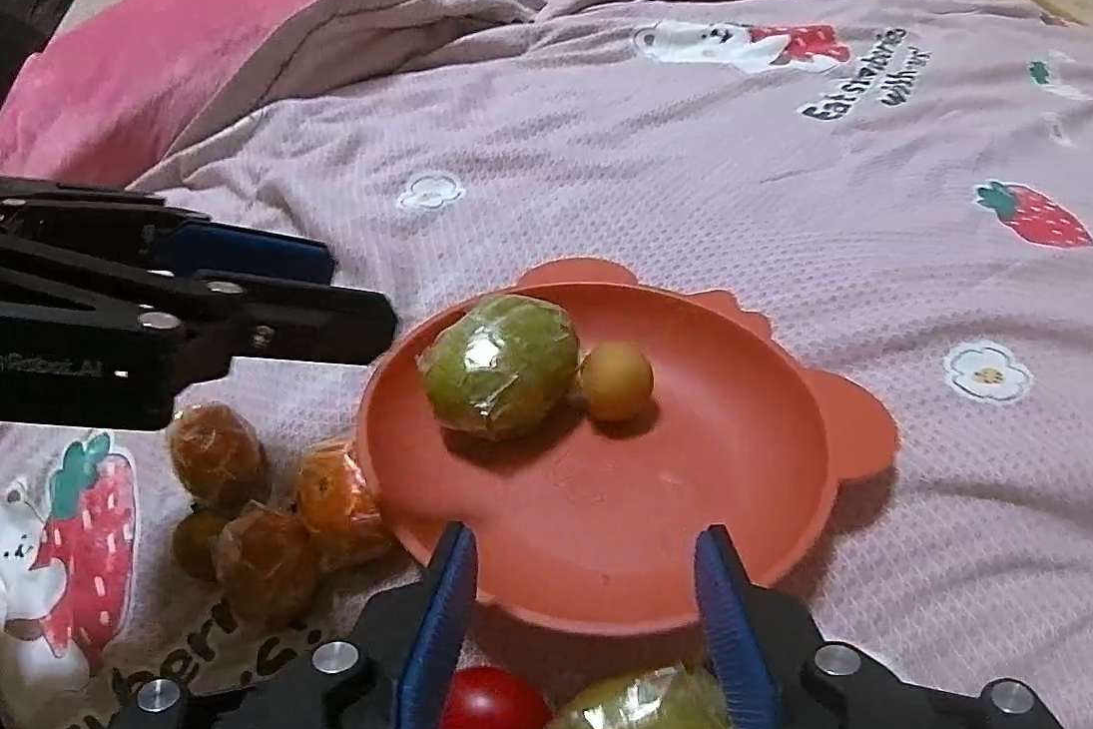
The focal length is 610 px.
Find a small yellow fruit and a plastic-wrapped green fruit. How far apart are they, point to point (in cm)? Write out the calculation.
Small yellow fruit: pixel (618, 379), depth ≈ 20.0 cm
Plastic-wrapped green fruit: pixel (500, 364), depth ≈ 19.1 cm
Offset across the image ≈ 3.8 cm
Depth offset = 20.0 - 19.1 = 0.9 cm
Distance = sqrt(offset across the image^2 + depth offset^2) = sqrt(3.8^2 + 0.9^2) = 3.9 cm
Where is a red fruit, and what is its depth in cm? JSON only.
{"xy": [492, 718], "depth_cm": 14.3}
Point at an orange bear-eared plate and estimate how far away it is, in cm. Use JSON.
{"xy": [693, 509], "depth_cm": 18.2}
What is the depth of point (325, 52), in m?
0.39
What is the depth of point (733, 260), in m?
0.25
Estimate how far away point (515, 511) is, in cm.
19.0
